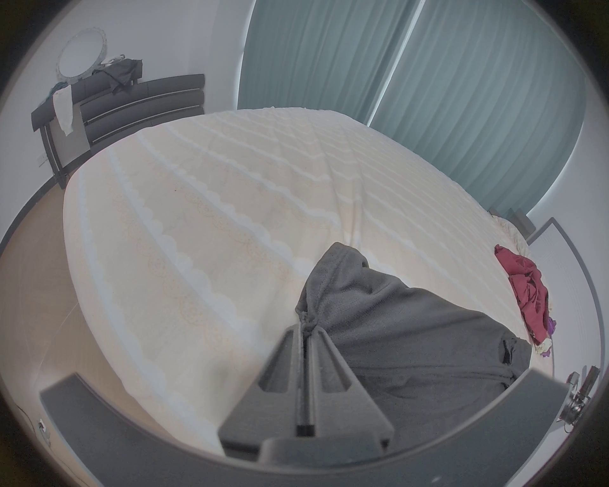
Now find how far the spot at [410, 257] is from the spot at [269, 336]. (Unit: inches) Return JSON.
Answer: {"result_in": 8.7}
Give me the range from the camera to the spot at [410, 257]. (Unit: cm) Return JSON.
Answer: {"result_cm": 21.9}
